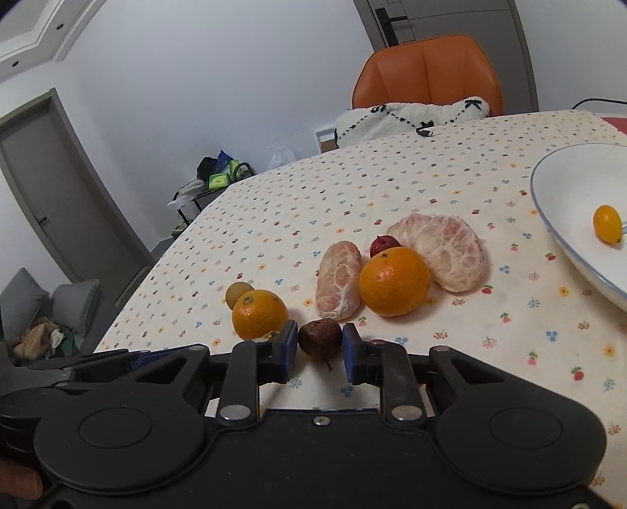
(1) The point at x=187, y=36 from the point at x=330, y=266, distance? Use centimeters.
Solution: 198.1 cm.
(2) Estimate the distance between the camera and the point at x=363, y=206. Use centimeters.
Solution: 29.3 cm.
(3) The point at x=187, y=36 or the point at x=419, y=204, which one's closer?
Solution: The point at x=419, y=204.
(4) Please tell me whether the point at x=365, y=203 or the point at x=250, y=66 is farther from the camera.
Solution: The point at x=250, y=66.
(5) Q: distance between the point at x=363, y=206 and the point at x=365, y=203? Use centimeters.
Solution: 0.7 cm.
